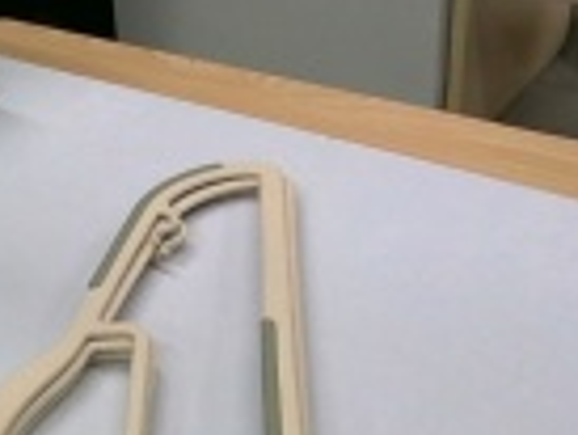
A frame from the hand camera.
(1) Looking at this photo, what's the depth of the surface at x=128, y=301?
Solution: approx. 0.401 metres
(2) Estimate the camera's range to the surface at x=504, y=348.
Solution: approx. 0.371 metres
(3) I'd like the distance from the camera to the surface at x=491, y=255.
Solution: approx. 0.423 metres
